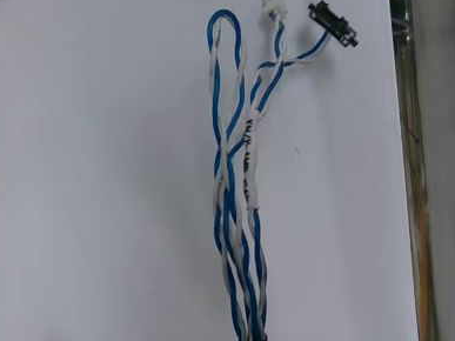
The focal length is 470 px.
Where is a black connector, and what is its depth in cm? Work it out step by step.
Location: (339, 28)
Edges: (310, 4), (356, 42)
Apparent size = sqrt((356 - 310)^2 + (42 - 4)^2) = 60 px
Actual size: about 1.7 cm
Distance = focal length * actual size / apparent size = 470 * 1.7 / 60 = 13.3 cm
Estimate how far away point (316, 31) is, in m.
0.13
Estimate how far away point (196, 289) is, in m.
0.15
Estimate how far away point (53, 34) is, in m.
0.12
